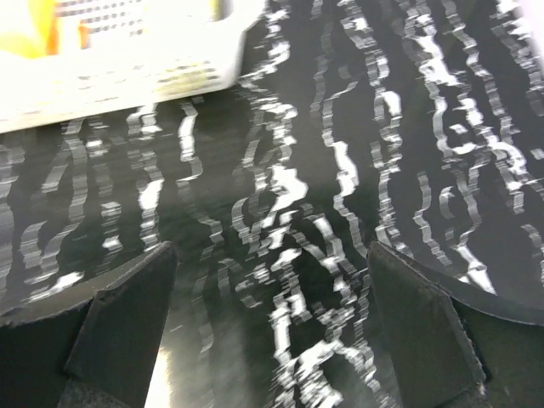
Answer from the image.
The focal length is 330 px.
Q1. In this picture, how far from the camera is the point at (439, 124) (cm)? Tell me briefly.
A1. The depth at the point at (439, 124) is 30.5cm.

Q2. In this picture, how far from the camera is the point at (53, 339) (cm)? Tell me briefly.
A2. The depth at the point at (53, 339) is 6.7cm.

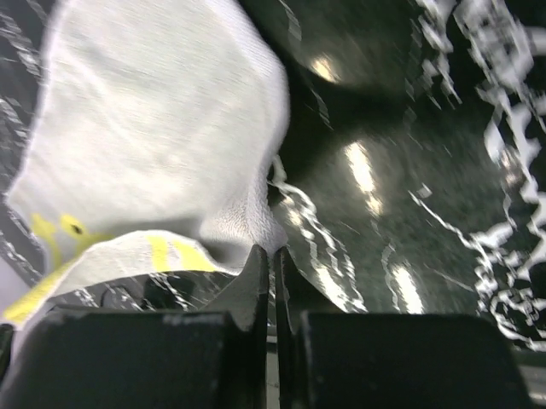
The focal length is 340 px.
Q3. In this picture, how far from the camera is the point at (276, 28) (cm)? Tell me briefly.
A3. The depth at the point at (276, 28) is 16.9cm.

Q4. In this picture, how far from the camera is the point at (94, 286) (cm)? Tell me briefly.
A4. The depth at the point at (94, 286) is 50.2cm.

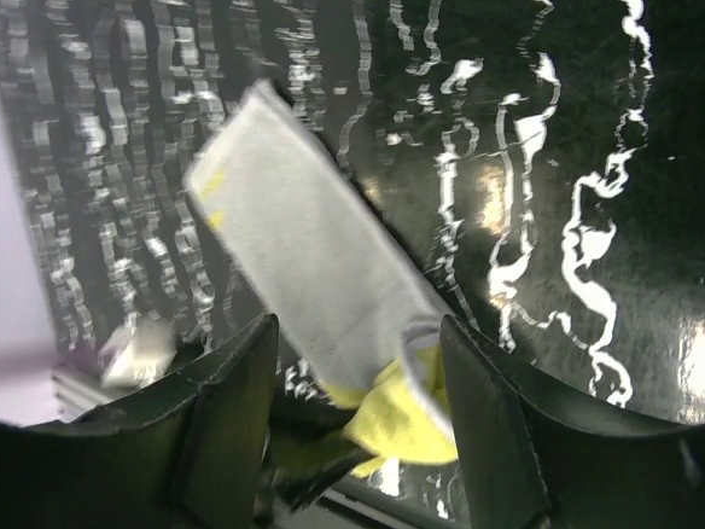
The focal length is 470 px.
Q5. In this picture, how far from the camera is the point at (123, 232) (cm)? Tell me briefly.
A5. The depth at the point at (123, 232) is 49.6cm.

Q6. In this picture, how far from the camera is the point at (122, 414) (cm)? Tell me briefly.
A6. The depth at the point at (122, 414) is 7.5cm.

